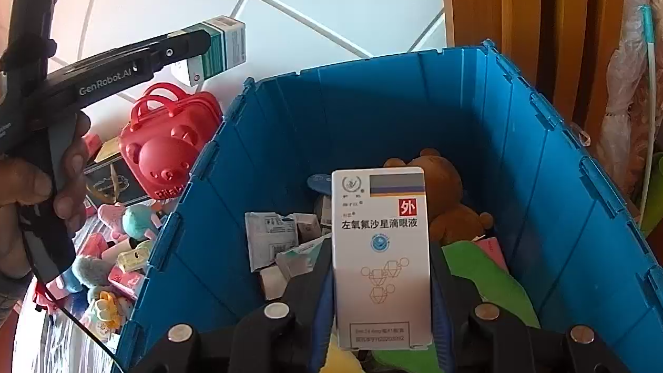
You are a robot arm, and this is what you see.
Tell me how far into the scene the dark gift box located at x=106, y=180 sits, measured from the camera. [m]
That's 0.712 m.
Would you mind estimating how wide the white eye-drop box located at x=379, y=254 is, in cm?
It's about 3.1 cm across.
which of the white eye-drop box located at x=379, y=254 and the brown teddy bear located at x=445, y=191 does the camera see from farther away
The brown teddy bear is more distant.
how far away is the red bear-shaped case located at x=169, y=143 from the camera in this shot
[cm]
The camera is 64.8 cm from the red bear-shaped case located at x=169, y=143.
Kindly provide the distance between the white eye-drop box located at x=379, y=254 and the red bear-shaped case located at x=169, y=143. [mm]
Somewhere around 742 mm.
